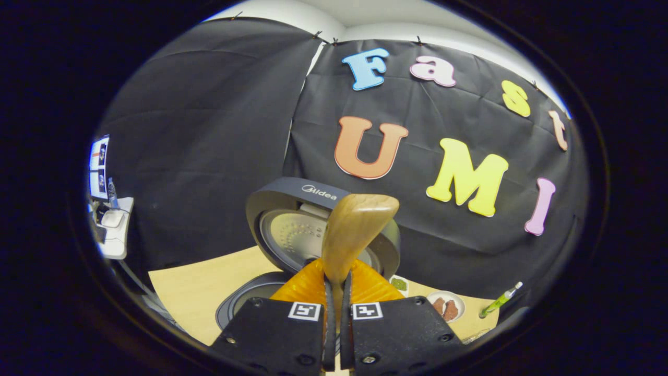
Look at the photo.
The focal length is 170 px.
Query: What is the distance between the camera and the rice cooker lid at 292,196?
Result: 6.1 in from the camera.
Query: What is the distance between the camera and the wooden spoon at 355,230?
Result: 3.4 in from the camera.
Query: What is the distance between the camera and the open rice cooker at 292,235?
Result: 8.8 in from the camera.
